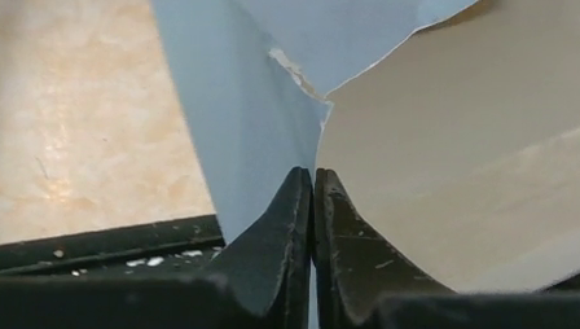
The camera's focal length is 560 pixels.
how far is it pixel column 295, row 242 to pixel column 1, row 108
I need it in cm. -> 38 cm
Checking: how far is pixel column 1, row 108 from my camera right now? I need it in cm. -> 41 cm
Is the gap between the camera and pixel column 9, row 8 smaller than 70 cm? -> yes
